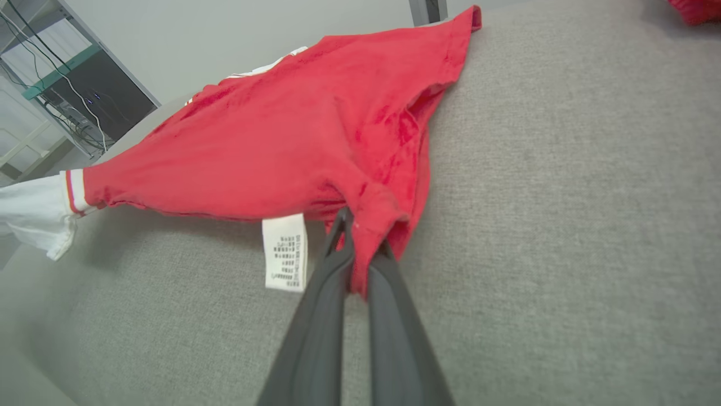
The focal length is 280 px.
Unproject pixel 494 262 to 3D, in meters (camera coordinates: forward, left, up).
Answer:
(0.133, -0.067, -0.030)

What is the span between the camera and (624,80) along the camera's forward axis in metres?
0.169

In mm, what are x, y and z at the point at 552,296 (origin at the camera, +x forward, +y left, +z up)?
(117, -84, -42)

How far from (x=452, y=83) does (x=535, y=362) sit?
198 mm

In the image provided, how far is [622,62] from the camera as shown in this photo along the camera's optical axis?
0.180 m

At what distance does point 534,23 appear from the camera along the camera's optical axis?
0.254m

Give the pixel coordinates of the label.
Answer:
[285, 251]

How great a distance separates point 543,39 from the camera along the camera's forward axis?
22.8 centimetres

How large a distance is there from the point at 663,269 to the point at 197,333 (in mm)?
249

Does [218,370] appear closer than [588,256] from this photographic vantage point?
No

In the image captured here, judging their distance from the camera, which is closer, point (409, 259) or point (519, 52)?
point (409, 259)

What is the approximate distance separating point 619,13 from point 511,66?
0.119m

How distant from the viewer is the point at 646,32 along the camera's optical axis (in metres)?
0.193

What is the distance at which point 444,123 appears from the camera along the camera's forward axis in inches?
7.84

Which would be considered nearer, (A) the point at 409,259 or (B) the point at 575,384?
(B) the point at 575,384

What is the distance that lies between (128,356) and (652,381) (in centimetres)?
28.7

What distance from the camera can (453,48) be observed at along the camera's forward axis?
23.6cm

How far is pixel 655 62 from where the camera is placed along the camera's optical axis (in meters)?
0.170
